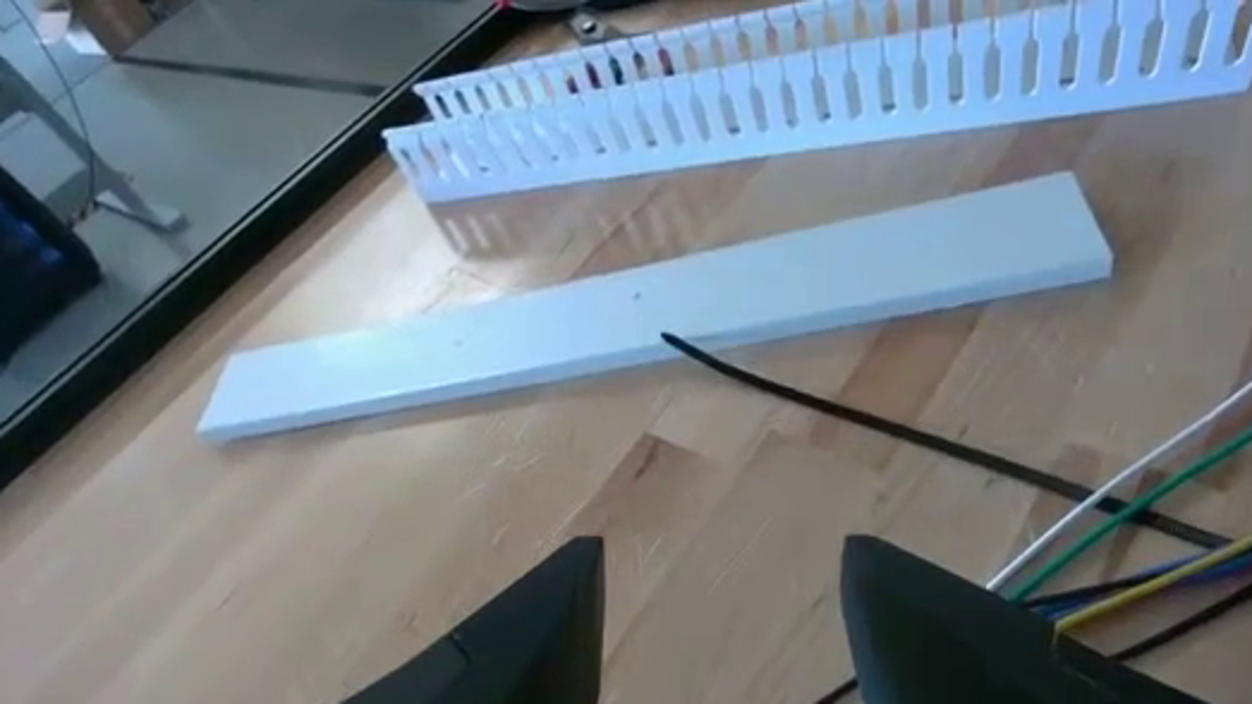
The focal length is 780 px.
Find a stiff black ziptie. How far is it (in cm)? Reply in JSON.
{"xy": [973, 456], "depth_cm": 24.6}
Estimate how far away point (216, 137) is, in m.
3.255
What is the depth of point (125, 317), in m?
0.444
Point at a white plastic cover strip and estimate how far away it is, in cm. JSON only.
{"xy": [1006, 240], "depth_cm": 28.6}
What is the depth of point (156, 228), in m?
2.898
